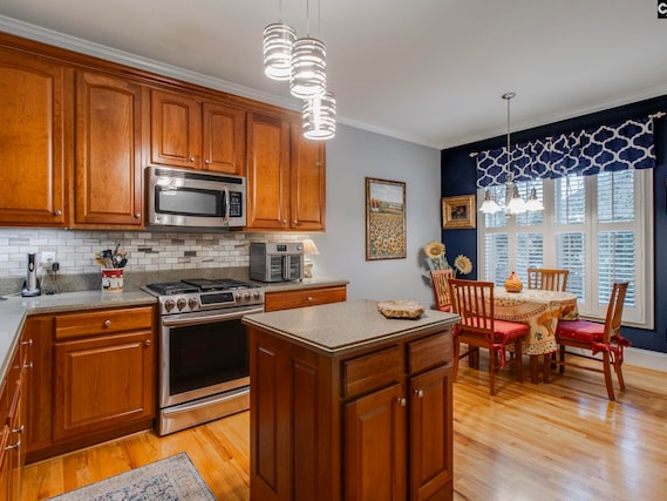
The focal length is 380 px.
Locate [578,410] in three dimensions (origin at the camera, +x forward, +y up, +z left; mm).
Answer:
(2841, -1163, -1782)

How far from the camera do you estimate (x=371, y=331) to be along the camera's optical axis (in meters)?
1.48

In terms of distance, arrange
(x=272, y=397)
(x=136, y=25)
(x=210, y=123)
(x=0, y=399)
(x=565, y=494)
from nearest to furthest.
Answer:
(x=0, y=399)
(x=272, y=397)
(x=565, y=494)
(x=136, y=25)
(x=210, y=123)

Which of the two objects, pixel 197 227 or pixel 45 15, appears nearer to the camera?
pixel 45 15

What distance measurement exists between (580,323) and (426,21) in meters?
2.78

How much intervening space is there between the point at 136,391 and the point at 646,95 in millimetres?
4842

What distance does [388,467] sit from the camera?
146cm

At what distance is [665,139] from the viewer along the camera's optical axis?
3.56m

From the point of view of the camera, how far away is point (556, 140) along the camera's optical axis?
416cm

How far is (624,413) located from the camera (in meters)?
2.79

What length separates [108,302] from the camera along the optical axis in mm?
2206

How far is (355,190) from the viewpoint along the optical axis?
4.26 m

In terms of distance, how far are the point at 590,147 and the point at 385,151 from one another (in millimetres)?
2072

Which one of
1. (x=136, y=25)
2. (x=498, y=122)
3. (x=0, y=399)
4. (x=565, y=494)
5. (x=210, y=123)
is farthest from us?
(x=498, y=122)

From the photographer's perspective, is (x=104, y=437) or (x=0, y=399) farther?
(x=104, y=437)

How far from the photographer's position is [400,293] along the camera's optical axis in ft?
15.7

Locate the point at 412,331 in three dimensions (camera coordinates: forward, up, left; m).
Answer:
(1.55, -0.33, -0.32)

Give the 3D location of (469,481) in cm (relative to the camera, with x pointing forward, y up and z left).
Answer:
(200, -120, -70)

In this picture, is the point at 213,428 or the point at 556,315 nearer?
the point at 213,428

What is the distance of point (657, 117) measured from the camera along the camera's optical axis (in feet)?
11.6

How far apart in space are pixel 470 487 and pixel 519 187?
11.8 ft

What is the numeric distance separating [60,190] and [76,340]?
3.11 feet

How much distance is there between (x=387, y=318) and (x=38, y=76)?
98.8 inches
